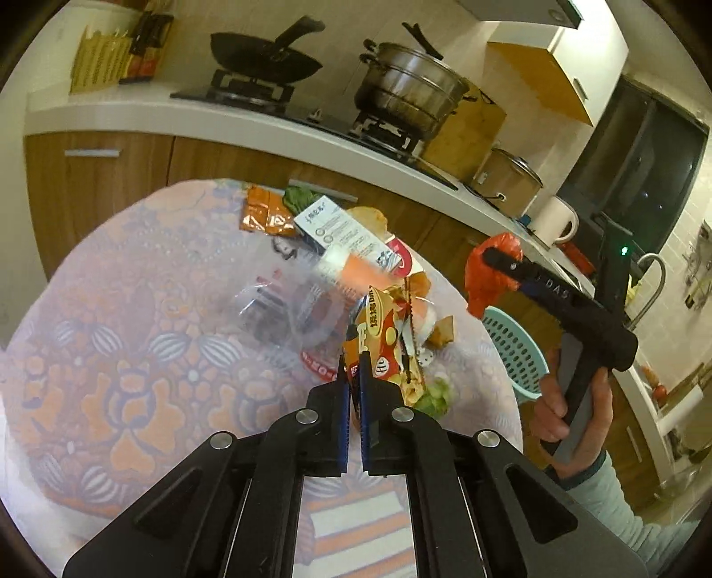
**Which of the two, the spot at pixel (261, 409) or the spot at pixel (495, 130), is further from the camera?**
the spot at pixel (495, 130)

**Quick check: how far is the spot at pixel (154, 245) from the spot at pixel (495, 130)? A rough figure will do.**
1381 mm

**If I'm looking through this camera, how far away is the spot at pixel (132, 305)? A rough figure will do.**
171 mm

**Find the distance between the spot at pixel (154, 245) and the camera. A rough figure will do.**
222 mm

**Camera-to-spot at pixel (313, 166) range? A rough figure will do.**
450 mm

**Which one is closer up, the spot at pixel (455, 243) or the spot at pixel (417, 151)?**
the spot at pixel (455, 243)

